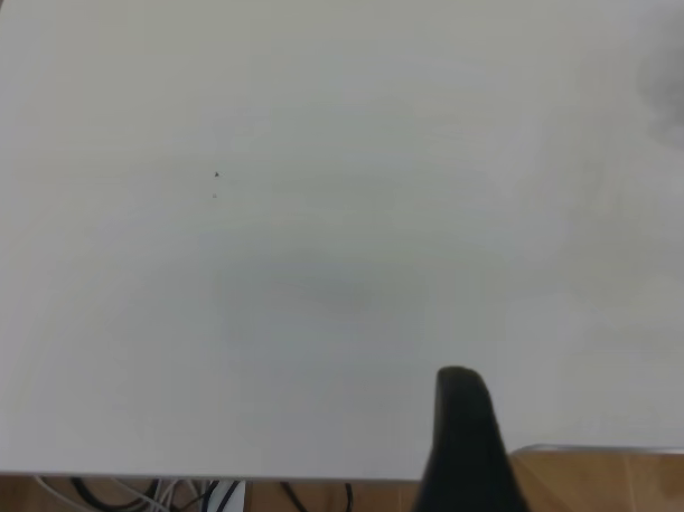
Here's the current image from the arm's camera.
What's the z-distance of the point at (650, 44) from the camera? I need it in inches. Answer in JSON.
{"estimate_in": 23.6}
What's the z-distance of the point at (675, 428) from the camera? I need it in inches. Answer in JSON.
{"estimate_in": 18.0}
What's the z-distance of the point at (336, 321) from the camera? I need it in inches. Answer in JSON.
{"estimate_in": 19.5}
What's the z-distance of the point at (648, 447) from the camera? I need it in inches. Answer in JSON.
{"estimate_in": 17.8}
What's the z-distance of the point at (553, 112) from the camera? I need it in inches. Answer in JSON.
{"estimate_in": 22.5}
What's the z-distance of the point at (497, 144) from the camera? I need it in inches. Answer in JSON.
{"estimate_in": 22.0}
